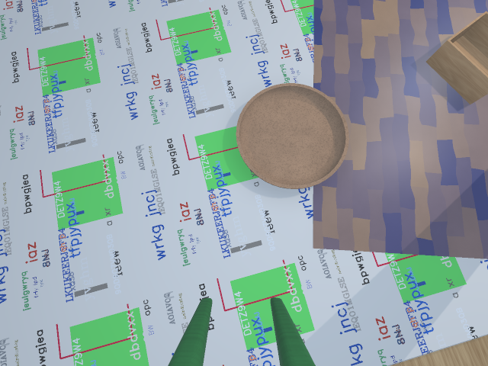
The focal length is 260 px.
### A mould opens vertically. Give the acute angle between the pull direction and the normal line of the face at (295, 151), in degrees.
0

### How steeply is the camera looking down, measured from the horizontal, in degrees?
77

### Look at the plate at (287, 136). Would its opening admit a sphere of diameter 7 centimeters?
yes

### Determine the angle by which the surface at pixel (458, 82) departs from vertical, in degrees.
0

